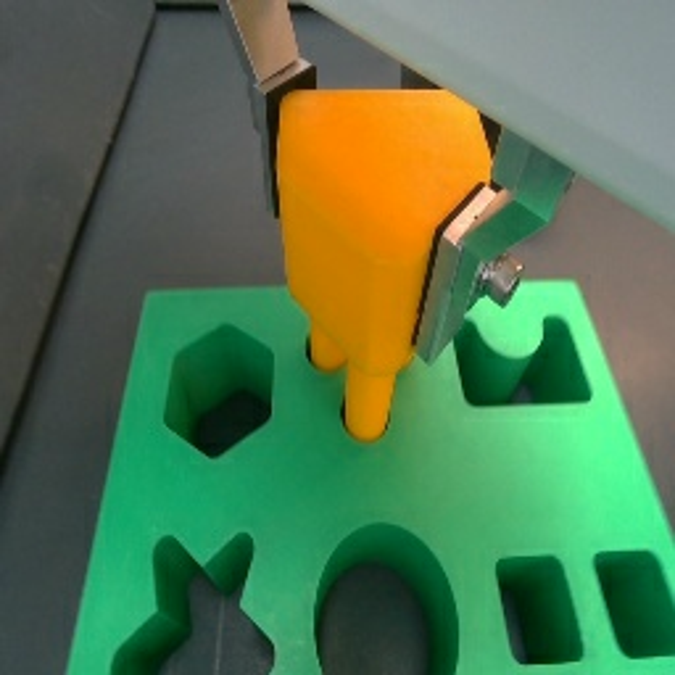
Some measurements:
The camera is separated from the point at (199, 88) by 383 millimetres.
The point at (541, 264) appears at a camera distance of 296 millimetres.
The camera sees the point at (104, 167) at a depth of 332 millimetres.
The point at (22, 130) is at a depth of 277 millimetres.
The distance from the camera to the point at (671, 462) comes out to 233 millimetres.
